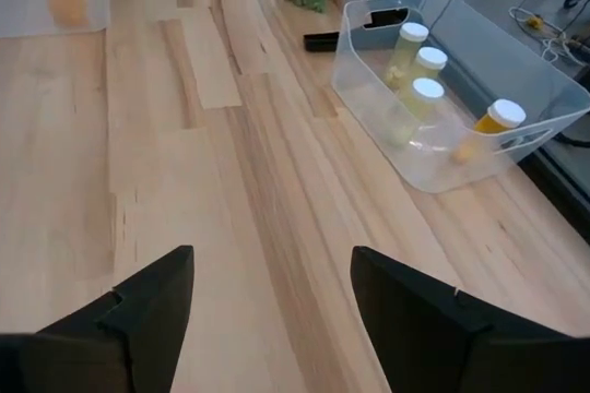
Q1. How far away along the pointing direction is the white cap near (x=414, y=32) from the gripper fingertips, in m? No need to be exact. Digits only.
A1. 0.29

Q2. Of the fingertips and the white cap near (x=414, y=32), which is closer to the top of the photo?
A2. the white cap near (x=414, y=32)

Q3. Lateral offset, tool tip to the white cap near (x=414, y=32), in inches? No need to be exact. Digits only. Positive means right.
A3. +6

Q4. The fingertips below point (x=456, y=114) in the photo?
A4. yes

